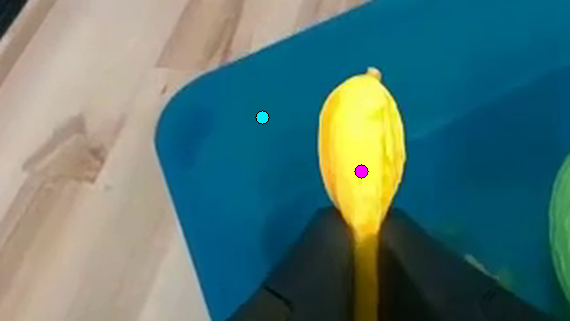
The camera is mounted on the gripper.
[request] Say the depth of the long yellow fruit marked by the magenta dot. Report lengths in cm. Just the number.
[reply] 9.8
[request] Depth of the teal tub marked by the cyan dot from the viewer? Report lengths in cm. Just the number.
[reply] 18.8
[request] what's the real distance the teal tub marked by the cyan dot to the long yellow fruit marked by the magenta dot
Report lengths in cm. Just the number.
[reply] 9.3
